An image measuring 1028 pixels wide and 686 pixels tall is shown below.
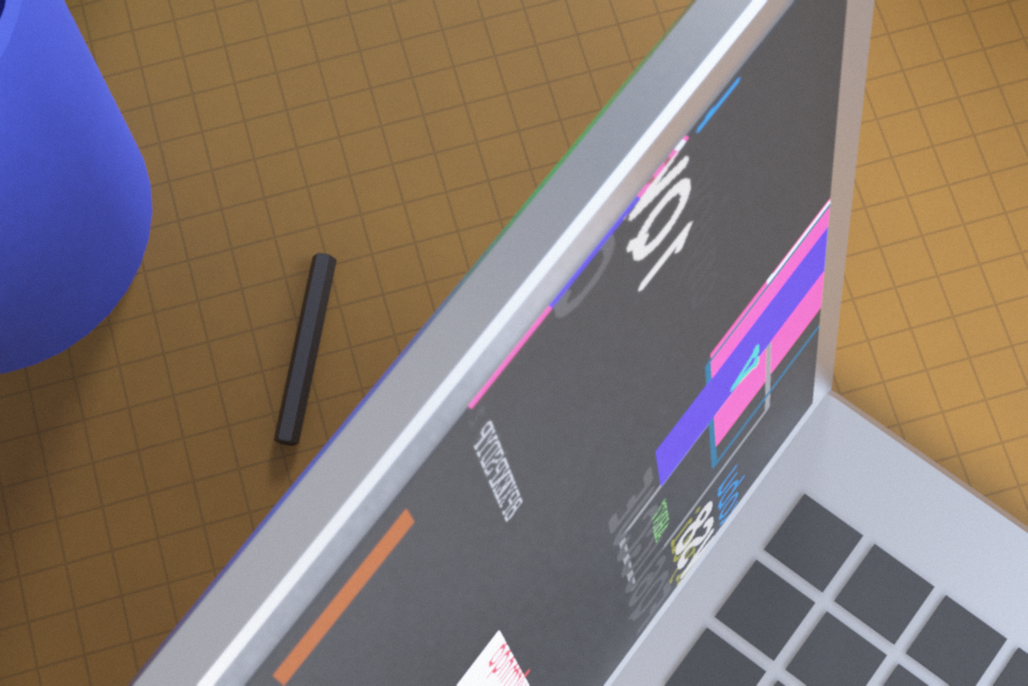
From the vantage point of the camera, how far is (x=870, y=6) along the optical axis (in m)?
0.26

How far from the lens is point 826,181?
0.958 ft

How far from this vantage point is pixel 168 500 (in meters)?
0.40

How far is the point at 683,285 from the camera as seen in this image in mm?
256

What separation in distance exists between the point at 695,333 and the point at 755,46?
63 mm

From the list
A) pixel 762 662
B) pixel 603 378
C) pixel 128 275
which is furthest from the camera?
pixel 128 275

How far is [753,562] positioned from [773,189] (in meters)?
0.14

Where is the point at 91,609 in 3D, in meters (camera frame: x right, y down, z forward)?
(-0.097, 0.061, 0.396)

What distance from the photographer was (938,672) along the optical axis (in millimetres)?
378

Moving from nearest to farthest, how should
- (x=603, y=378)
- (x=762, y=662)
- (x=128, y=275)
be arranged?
(x=603, y=378), (x=762, y=662), (x=128, y=275)

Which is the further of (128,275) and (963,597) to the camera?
(128,275)

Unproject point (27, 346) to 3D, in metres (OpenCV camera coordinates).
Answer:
(-0.114, 0.001, 0.404)

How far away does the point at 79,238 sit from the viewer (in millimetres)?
382

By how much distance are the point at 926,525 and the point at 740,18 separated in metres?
0.20

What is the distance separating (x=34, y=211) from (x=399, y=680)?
155 mm

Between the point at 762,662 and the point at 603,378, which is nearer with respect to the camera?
the point at 603,378

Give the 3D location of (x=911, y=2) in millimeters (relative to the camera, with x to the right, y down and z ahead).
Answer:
(102, -88, 444)

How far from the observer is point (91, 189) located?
1.235 ft

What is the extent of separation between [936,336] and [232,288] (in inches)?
6.72

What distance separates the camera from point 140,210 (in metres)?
0.41

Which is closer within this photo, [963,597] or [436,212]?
[963,597]

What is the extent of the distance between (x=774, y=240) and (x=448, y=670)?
0.288 ft

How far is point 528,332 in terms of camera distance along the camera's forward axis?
0.21m
